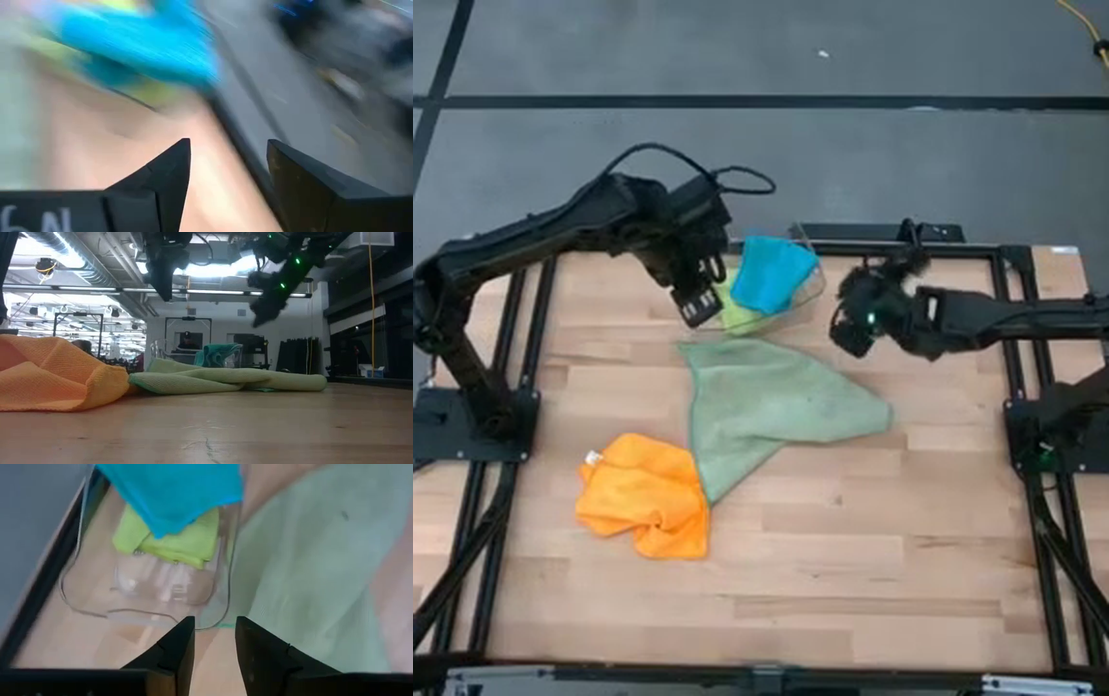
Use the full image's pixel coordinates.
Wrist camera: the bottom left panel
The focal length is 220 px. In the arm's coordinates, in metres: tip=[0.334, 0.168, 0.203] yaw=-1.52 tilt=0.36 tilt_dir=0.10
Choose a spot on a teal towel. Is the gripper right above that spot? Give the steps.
Teal towel: at (171, 487)
Spot straight below the gripper: (207, 603)
Error right in the image ≈ -0.041 m
Error up in the image ≈ 0.133 m
Image right, in the arm's axes = (cos(yaw), sin(yaw)) = (cos(-1.52), sin(-1.52)) = (0.051, -0.999)
Image up, in the arm's axes = (-sin(yaw), cos(yaw)) = (0.999, 0.051)
Move = error right × image right + error up × image up = -0.041 × (0.051, -0.999) + 0.133 × (0.999, 0.051) = (0.131, 0.048) m
New position = tip + move = (0.334, 0.168) + (0.131, 0.048) = (0.465, 0.216) m
Distance to move = √(0.131² + 0.048²) = 0.140 m
Lined up (within 0.02 m)? 0.140 ≥ 0.02, so no
